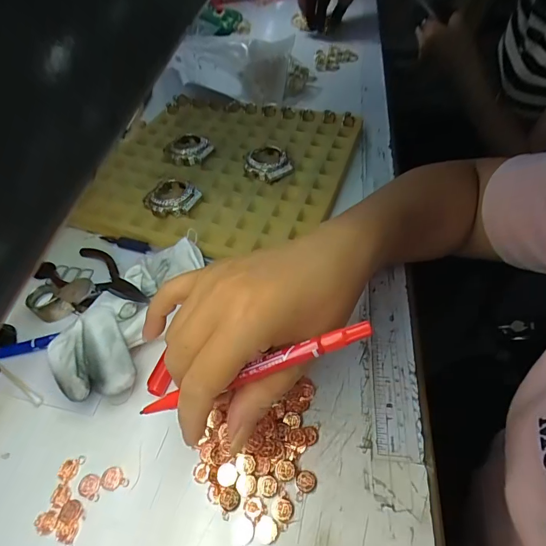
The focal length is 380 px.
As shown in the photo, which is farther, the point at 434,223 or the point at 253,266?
the point at 434,223

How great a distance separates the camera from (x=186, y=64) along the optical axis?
59.0cm

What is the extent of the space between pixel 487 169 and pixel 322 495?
0.917 feet

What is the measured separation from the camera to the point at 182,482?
0.227 meters

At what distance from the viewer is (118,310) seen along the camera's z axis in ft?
0.928

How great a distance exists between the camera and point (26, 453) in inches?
9.64

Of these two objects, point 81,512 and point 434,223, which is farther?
point 434,223

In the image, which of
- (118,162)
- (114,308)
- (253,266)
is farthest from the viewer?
(118,162)

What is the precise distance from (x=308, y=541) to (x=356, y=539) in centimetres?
2.6

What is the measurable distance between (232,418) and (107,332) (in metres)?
0.121

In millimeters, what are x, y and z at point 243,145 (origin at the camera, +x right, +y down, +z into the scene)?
(-34, -145, 429)

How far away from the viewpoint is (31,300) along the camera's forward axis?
0.974 feet

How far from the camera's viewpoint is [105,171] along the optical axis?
0.406m

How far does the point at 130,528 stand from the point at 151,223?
0.240 metres

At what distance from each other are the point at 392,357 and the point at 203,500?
15.5 centimetres

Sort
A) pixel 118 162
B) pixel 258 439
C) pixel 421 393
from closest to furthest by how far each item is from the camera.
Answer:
pixel 258 439 → pixel 421 393 → pixel 118 162

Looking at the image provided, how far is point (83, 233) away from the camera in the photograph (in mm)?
373

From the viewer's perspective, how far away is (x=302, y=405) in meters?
0.249

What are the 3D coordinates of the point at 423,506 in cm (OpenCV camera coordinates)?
(8.5, 13.2, 21.2)

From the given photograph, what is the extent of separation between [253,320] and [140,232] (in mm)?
217

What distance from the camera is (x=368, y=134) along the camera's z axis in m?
0.463

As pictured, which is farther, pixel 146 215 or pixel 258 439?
pixel 146 215

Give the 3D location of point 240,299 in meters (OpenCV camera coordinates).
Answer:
(-0.016, 0.013, 0.181)
